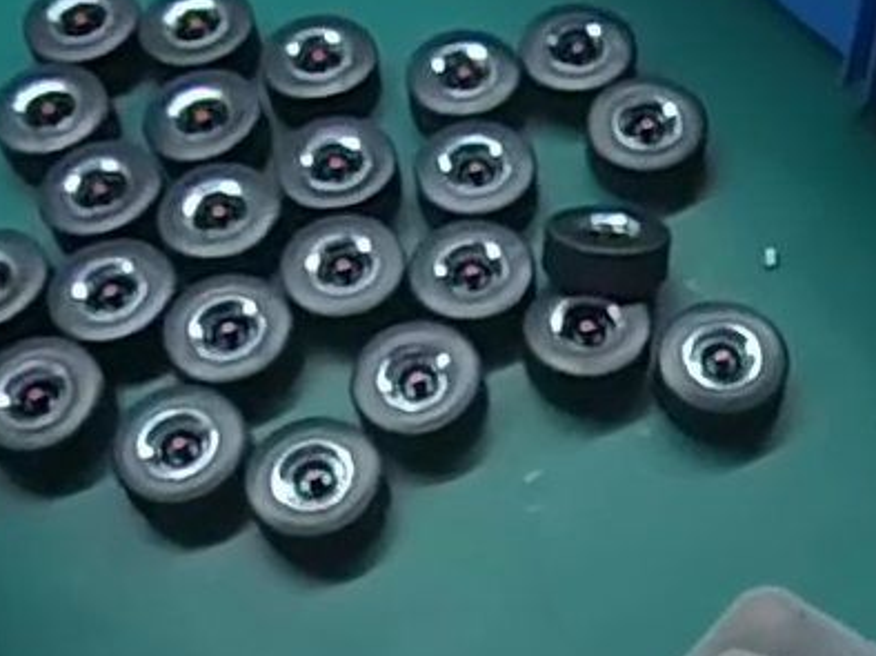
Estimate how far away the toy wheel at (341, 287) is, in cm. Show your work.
Edges: (345, 214), (345, 343)
Real size: about 3.9 cm
Size in pixels = 343 - 214 = 129 px
Focal length: about 1390 px
Depth = focal length * real size / size in pixels = 1390 * 3.9 / 129 = 42.0 cm
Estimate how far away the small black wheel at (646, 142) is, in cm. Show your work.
Edges: (649, 76), (649, 205)
Real size: about 4.1 cm
Size in pixels = 205 - 76 = 129 px
Depth = focal length * real size / size in pixels = 1390 * 4.1 / 129 = 44.2 cm
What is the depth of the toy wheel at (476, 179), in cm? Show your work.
Edges: (414, 173), (538, 173)
Real size: about 3.9 cm
Size in pixels = 538 - 414 = 124 px
Depth = focal length * real size / size in pixels = 1390 * 3.9 / 124 = 43.7 cm
